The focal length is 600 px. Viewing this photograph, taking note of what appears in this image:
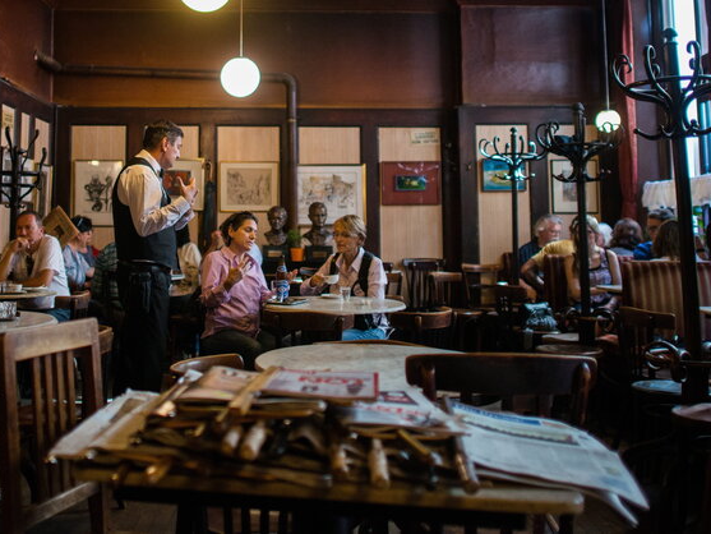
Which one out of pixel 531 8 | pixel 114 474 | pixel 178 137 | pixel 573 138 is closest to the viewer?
pixel 114 474

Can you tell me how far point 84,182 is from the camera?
7.70m

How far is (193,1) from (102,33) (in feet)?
13.5

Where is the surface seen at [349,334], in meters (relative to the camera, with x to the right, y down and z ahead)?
(-0.05, 0.44, 3.90)

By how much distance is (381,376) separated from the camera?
1.84m

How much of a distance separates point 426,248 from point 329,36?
3.23 m

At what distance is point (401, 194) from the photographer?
820cm

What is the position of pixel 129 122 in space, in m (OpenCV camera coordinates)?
(-3.04, -1.95, 7.77)

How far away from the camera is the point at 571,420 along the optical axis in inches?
62.2

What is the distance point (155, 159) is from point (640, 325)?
281 centimetres

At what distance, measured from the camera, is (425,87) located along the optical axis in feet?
27.5

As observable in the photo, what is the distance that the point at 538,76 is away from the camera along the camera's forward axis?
8.35 meters

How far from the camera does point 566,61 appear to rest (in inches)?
331

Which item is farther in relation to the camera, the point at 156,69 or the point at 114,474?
the point at 156,69

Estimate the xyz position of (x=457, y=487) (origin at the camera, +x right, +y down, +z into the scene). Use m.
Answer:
(0.14, 0.31, 0.85)

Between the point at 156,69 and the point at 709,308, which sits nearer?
the point at 709,308

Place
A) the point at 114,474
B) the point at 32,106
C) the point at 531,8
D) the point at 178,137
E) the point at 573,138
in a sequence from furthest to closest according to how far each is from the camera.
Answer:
the point at 531,8
the point at 32,106
the point at 573,138
the point at 178,137
the point at 114,474

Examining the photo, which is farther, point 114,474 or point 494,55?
point 494,55

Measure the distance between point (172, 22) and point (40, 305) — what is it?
535 cm

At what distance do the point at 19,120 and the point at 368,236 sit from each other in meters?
4.52

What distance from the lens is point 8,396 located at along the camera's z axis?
131 centimetres

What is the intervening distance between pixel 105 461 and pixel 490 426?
64cm

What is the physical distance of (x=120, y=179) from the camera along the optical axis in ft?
10.9
